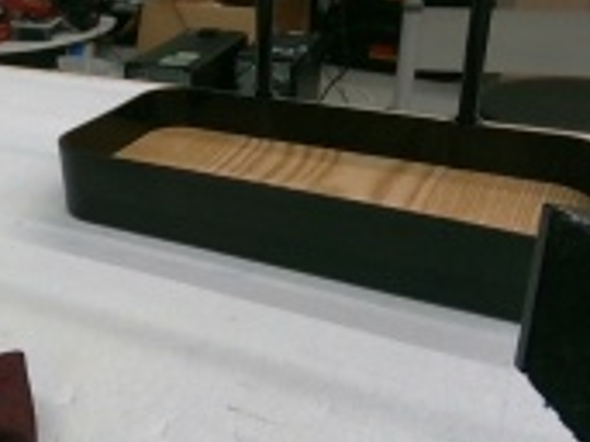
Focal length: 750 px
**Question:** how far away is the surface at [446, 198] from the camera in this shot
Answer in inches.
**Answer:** 12.2 in

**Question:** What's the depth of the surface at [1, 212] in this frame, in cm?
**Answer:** 29.9 cm

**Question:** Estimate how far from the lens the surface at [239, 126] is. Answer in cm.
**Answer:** 36.2 cm

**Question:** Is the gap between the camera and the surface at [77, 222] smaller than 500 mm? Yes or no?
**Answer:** yes

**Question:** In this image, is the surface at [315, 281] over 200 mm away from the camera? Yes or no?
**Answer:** yes

